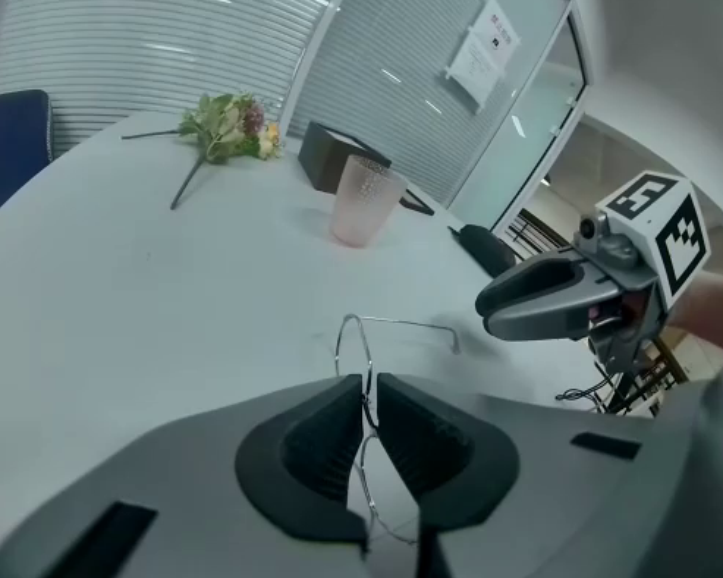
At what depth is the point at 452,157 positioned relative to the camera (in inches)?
40.52

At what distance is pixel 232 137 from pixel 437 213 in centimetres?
58.0

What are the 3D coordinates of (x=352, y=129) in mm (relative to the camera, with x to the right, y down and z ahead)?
(-37, -607, 722)

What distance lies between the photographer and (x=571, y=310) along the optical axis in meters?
0.12

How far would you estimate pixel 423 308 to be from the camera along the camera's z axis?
243mm

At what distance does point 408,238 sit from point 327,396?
1.108 feet

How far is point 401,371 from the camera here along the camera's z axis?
0.17 m

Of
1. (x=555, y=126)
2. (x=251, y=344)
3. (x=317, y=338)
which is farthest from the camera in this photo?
(x=555, y=126)

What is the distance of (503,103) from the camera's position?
0.85 m

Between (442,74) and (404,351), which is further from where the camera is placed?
(442,74)

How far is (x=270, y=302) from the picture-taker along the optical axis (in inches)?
6.44

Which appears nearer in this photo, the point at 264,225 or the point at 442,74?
the point at 264,225

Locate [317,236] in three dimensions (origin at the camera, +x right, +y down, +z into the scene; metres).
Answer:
(-0.053, -0.062, 0.257)

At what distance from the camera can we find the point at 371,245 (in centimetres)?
30.1

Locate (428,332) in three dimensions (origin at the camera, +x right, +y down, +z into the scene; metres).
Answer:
(0.068, 0.044, 0.217)

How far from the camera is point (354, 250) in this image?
0.27m

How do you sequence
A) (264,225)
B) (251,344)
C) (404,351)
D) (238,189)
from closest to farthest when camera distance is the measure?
(251,344), (404,351), (264,225), (238,189)

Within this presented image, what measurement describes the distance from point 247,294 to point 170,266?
6.6 cm

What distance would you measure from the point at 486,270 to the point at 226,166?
0.54 m

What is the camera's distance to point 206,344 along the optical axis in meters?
0.12

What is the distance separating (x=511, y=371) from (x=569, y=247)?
15.3 cm

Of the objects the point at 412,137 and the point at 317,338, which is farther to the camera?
the point at 412,137

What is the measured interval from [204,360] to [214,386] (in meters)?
0.02
